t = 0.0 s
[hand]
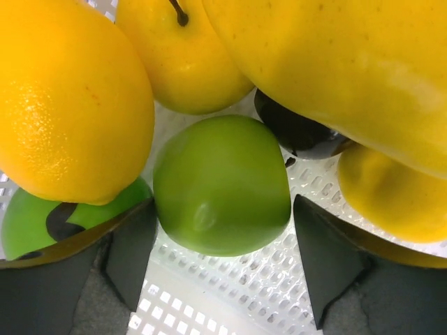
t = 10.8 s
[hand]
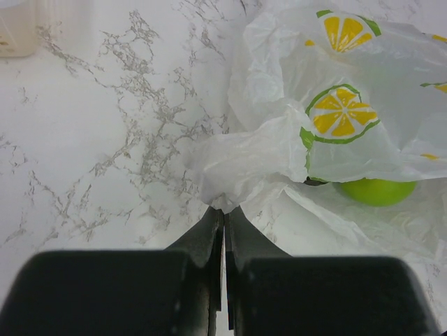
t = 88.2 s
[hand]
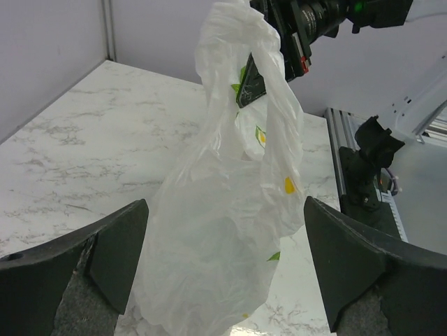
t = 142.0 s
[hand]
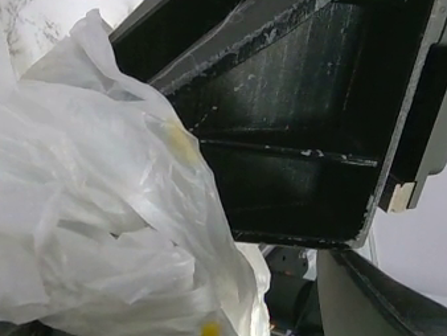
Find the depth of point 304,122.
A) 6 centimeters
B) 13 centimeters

B)

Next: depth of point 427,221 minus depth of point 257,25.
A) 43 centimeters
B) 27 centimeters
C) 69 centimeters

C)

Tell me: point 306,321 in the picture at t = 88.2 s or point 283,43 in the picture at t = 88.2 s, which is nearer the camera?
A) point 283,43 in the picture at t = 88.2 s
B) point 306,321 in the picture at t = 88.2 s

A)

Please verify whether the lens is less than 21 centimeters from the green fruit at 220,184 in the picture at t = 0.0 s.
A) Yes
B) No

A)

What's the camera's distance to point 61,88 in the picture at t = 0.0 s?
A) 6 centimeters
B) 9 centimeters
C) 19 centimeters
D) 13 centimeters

B)

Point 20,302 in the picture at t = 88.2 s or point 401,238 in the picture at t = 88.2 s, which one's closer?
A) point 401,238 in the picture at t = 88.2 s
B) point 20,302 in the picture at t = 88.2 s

B)

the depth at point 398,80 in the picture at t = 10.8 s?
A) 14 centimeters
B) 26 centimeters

B)

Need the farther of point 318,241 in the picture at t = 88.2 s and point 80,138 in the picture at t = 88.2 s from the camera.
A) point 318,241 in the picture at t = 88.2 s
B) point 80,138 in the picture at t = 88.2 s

B)

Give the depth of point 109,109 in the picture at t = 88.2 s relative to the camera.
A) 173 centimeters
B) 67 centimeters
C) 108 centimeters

B)

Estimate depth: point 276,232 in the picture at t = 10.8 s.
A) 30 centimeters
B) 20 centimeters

A)

